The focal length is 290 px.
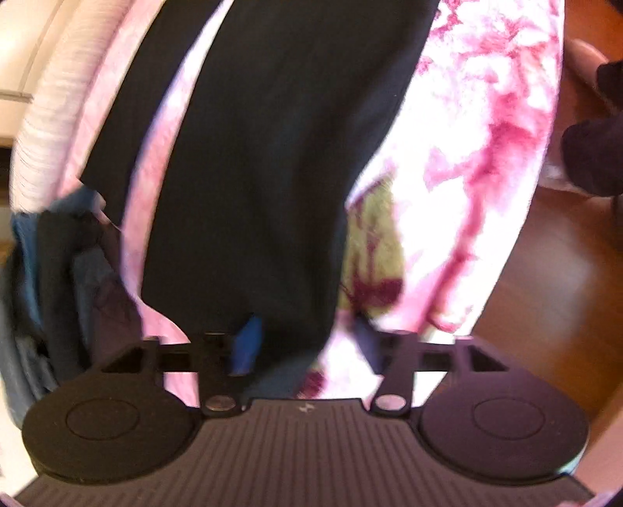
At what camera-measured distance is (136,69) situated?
0.290 m

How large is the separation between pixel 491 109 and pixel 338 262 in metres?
0.123

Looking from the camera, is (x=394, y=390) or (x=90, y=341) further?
(x=90, y=341)

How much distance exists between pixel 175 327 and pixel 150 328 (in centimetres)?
5.3

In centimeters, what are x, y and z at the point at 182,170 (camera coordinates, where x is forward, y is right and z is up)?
(20.7, -10.2, 7.1)

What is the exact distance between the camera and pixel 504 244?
12.4cm

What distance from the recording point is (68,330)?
8.68 inches

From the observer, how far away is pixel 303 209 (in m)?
0.165

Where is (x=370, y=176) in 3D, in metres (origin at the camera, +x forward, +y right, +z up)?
(0.150, 0.032, 0.045)

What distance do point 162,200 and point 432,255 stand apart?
8.19 inches

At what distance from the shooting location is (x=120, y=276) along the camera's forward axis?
28.0 centimetres

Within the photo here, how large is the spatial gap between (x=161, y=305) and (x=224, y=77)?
7.64 inches

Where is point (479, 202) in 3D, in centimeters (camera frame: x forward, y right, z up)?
(12.7, 8.5, 2.9)

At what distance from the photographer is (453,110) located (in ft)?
0.412

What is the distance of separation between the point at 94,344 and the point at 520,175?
0.390 m

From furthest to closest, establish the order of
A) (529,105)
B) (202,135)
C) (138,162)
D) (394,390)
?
(138,162) → (202,135) → (529,105) → (394,390)

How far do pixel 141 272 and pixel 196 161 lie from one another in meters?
0.116

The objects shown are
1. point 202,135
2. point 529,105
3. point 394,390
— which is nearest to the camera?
point 394,390

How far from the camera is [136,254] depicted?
26.4 centimetres

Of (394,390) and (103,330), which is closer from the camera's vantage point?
(394,390)

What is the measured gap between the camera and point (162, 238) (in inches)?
8.60

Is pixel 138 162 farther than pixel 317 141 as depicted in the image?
Yes

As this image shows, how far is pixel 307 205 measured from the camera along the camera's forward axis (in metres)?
0.164
